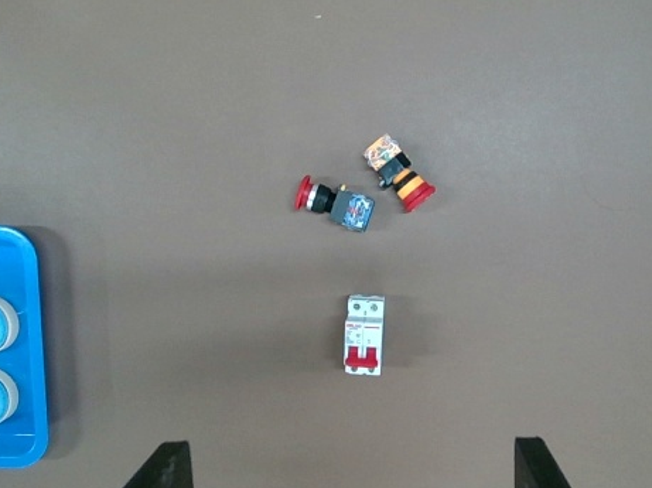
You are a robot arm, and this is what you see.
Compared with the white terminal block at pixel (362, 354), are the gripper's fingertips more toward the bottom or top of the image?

bottom

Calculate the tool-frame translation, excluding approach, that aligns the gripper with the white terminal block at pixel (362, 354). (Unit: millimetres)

11 mm to the left, 83 mm down

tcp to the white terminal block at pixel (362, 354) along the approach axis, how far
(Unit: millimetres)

357 mm

